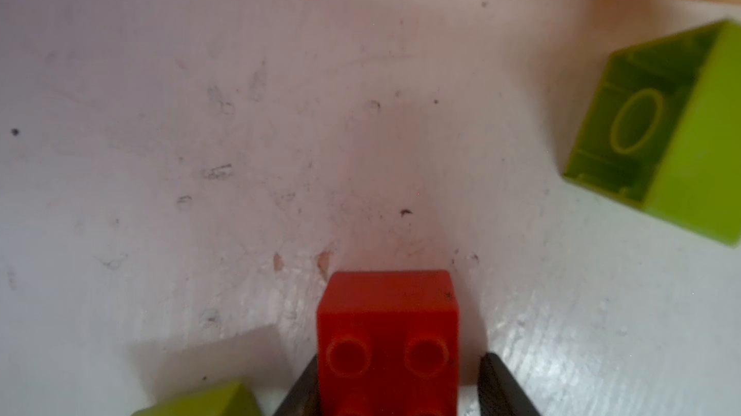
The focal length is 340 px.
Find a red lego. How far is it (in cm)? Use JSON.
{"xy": [387, 316], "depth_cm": 7.4}
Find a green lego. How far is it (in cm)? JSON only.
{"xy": [702, 107], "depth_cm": 5.7}
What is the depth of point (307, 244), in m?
0.09
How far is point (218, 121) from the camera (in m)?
0.09
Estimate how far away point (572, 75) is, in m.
0.09
